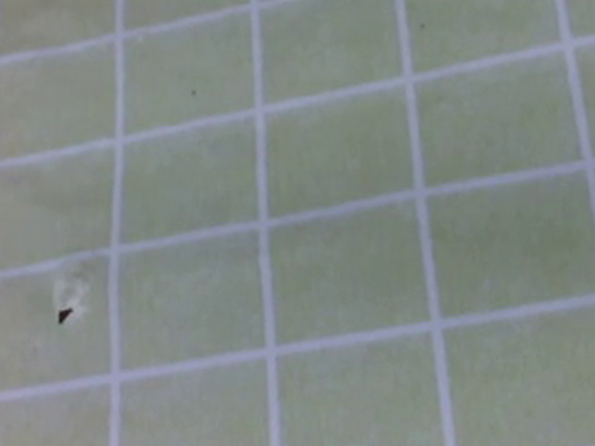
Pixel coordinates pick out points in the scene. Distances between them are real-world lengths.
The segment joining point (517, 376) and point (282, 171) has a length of 96 millimetres.
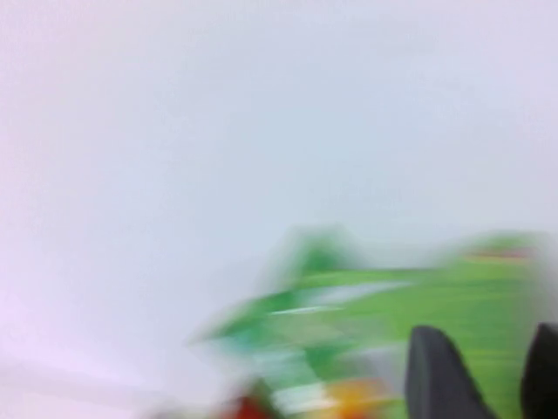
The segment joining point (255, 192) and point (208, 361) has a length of 201 millimetres.
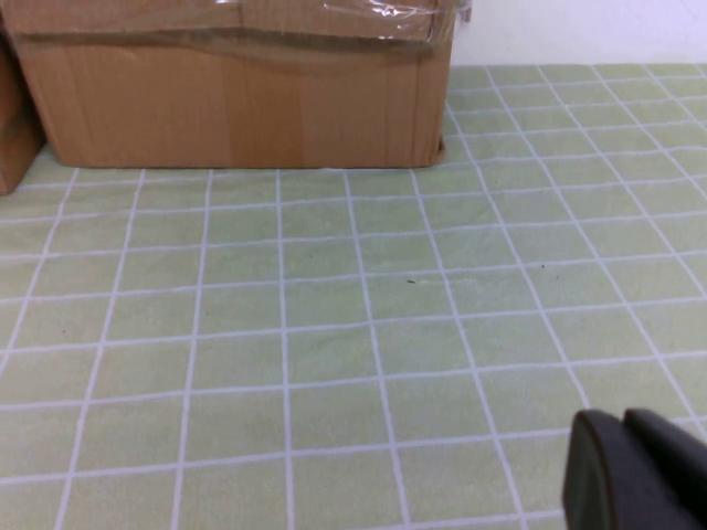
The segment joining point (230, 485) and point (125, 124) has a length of 280 millimetres.
